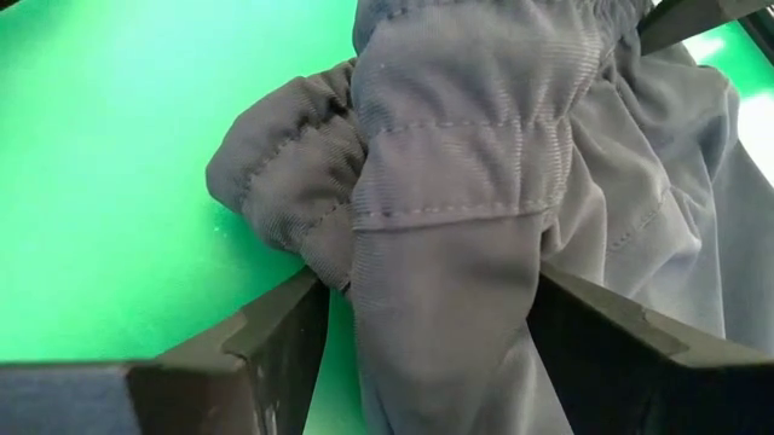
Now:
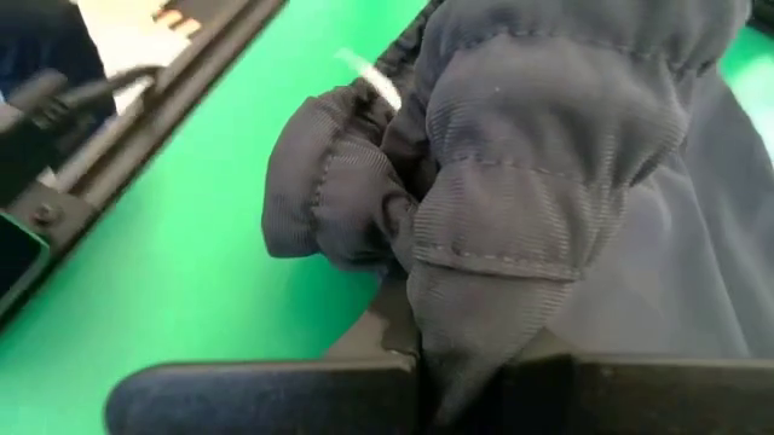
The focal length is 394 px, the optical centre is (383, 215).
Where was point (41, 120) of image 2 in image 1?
out of view
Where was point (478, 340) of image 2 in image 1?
on the gripper
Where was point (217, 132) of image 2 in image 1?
out of view
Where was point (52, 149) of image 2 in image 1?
out of view
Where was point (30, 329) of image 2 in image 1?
out of view
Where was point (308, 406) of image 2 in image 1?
on the gripper
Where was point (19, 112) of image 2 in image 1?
out of view
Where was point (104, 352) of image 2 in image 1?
out of view
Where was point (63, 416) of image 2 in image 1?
out of view
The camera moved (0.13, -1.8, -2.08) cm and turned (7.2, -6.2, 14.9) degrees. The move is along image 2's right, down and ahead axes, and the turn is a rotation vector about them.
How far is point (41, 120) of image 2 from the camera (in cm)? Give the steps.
Match in image 1: out of view, so can't triangulate
Depth ≈ 11.5 cm
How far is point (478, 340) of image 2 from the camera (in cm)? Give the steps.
Match in image 1: it moves with the camera, so can't triangulate
Depth ≈ 6.4 cm
